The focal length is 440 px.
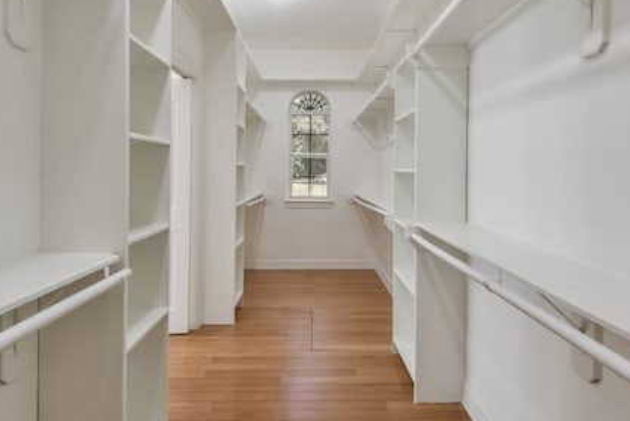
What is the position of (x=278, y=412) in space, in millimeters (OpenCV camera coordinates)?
(-185, 1022, 2364)

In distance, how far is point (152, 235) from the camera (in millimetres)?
1698

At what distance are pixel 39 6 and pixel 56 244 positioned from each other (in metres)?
0.75

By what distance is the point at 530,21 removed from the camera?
5.43 ft

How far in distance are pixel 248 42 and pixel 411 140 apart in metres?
2.93

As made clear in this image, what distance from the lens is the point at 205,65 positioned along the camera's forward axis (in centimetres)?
334

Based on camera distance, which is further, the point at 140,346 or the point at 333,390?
the point at 333,390

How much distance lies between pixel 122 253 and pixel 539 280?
121 centimetres

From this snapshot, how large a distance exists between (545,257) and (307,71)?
4212 mm

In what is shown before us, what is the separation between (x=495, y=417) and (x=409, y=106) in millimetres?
1799

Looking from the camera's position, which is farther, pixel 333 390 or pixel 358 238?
pixel 358 238

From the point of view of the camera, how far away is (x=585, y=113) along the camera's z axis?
52.6 inches

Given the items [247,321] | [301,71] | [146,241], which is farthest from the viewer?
[301,71]

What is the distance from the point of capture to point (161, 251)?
6.06 ft

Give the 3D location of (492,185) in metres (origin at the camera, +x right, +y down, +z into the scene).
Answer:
(0.83, -0.12, 2.07)

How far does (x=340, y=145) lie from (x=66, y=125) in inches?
174

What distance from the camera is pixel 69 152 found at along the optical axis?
137cm

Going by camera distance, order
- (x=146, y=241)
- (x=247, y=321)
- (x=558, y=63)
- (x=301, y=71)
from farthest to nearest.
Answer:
(x=301, y=71), (x=247, y=321), (x=146, y=241), (x=558, y=63)

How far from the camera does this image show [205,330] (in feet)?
11.5

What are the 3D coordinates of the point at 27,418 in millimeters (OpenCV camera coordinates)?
(-874, 626, 1406)

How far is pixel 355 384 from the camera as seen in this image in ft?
8.75

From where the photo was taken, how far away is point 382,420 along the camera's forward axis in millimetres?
2303

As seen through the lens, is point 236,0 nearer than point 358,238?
Yes
